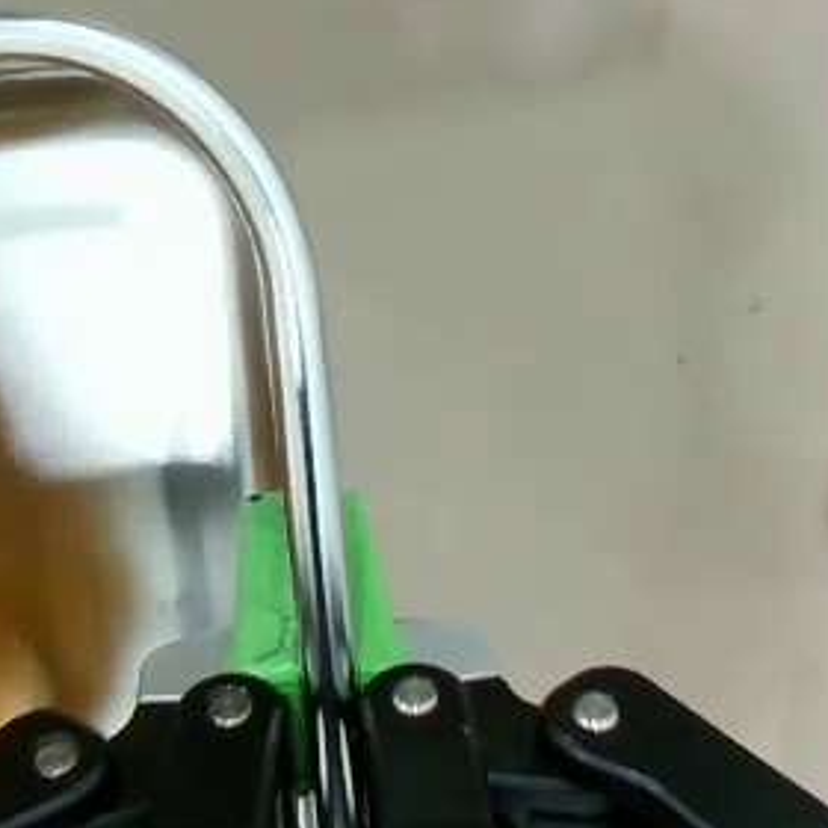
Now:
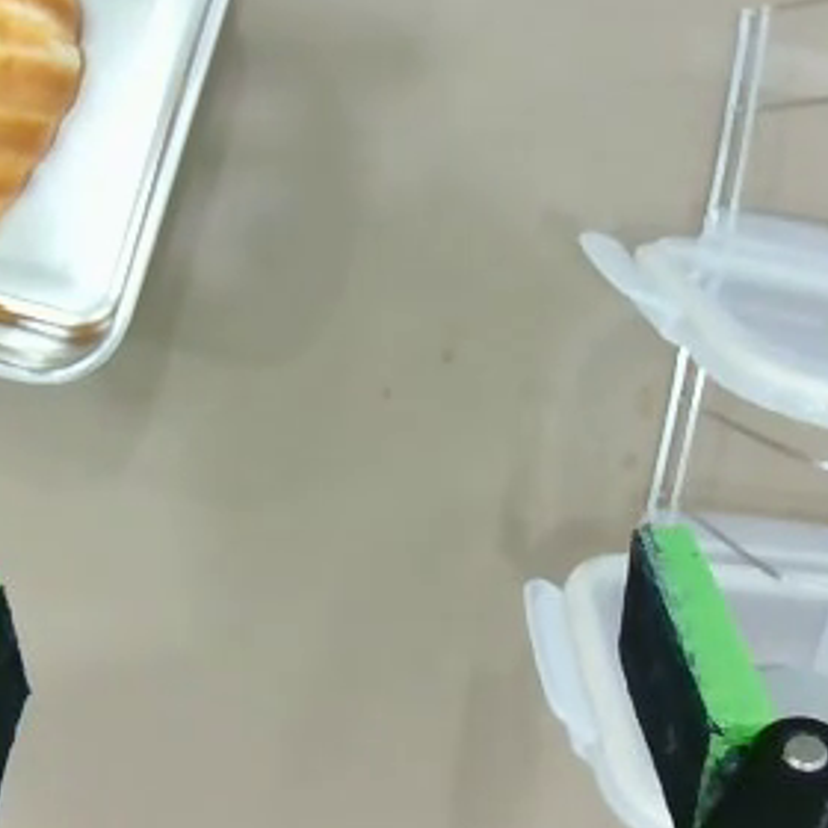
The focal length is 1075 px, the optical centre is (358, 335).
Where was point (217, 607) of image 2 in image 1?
[491, 633]
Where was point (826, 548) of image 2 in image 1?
out of view
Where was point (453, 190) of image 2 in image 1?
[744, 92]
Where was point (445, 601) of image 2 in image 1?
[763, 599]
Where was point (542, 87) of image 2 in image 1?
out of view
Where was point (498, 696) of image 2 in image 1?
[824, 697]
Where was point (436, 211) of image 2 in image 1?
[724, 121]
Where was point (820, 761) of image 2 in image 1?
on the gripper
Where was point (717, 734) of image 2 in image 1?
on the gripper
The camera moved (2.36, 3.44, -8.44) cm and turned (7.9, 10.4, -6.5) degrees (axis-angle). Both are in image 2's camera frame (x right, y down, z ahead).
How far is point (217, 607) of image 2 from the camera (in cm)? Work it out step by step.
In image 1: (491, 633)
Lens distortion: too large to triangulate
Depth by eye ~ 39.0 cm
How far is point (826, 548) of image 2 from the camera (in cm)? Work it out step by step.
In image 1: out of view, so can't triangulate
Depth by eye ~ 39.9 cm
